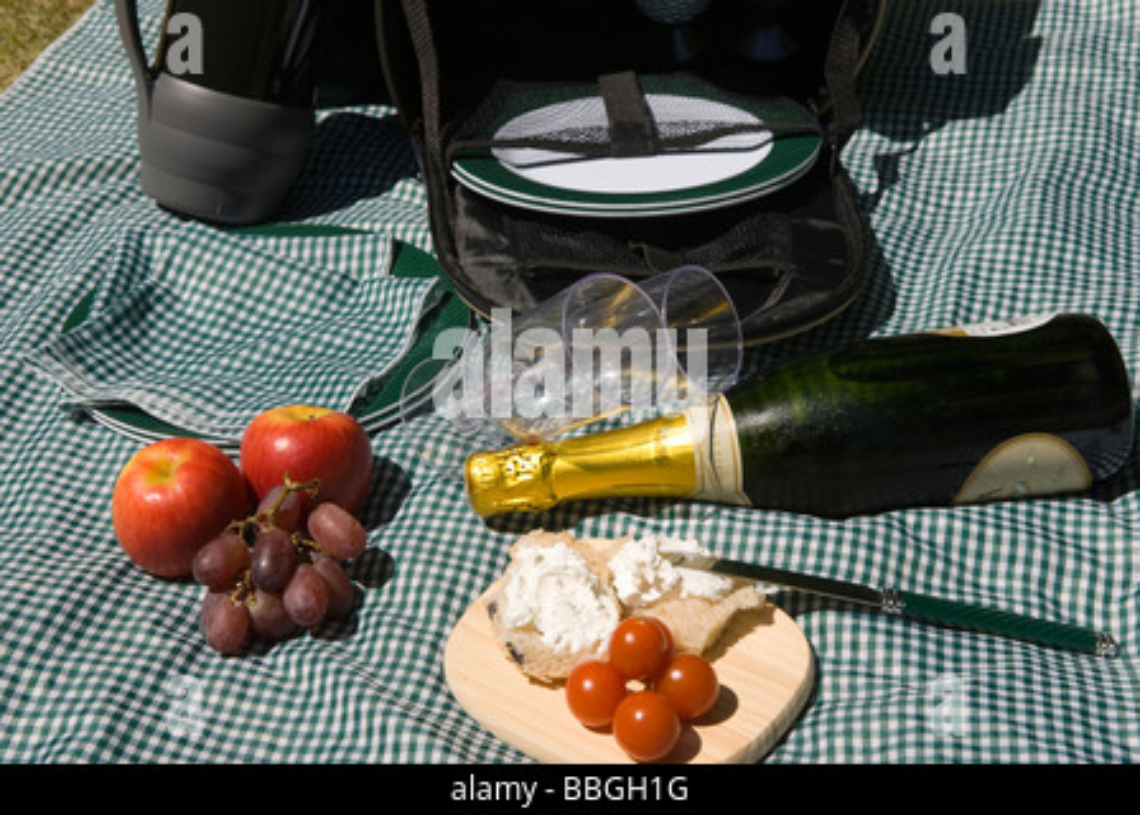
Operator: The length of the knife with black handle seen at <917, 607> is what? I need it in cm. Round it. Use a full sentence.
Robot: The length of the knife with black handle seen at <917, 607> is about 20 centimeters.
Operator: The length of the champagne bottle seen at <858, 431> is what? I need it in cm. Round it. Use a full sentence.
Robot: The length of the champagne bottle seen at <858, 431> is about 31 centimeters.
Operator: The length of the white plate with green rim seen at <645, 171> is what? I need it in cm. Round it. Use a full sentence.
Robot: The length of the white plate with green rim seen at <645, 171> is about 20 centimeters.
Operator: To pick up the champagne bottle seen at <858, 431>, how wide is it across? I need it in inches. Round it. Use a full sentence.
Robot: For the champagne bottle seen at <858, 431>, the width is 3 inches.
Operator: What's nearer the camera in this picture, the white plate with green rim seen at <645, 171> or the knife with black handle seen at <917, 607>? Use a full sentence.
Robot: In the comparison between the white plate with green rim seen at <645, 171> and the knife with black handle seen at <917, 607>, the closer to the camera is the knife with black handle.
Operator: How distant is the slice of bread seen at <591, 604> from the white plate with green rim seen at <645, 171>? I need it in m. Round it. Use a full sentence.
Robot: A straight line from the white plate with green rim seen at <645, 171> to the slice of bread seen at <591, 604> would be 0.31 meters long.
